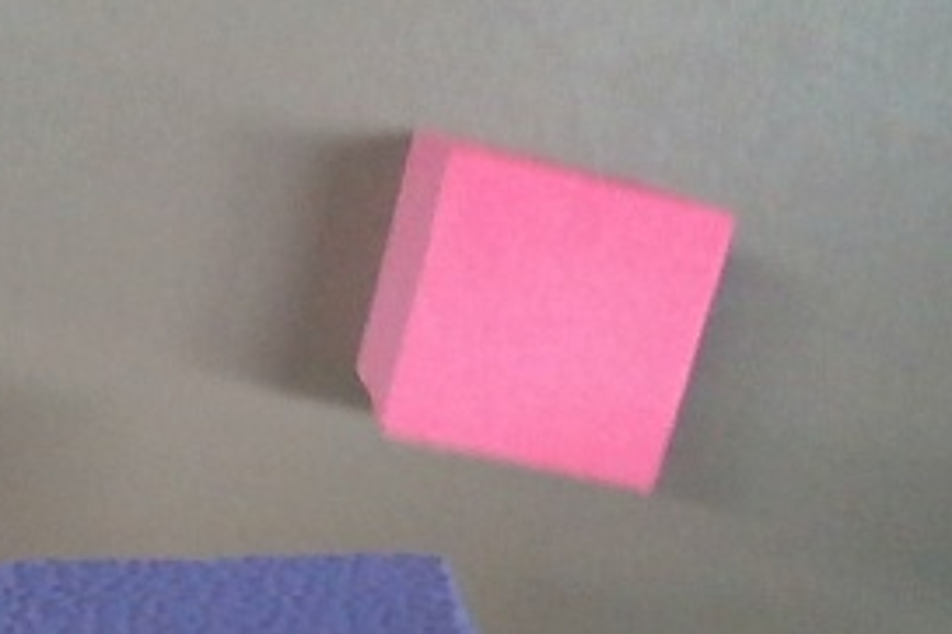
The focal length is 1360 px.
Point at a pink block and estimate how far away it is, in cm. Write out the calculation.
Pixel: (544, 292)
Edge pixels: (505, 458), (575, 172)
Size in pixels = sqrt((575 - 505)^2 + (458 - 172)^2) = 294 px
Real size: about 5.9 cm
Distance = focal length * real size / size in pixels = 1360 * 5.9 / 294 = 27.3 cm
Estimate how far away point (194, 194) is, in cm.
32.0
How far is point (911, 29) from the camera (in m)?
0.32
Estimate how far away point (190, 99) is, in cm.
31.5
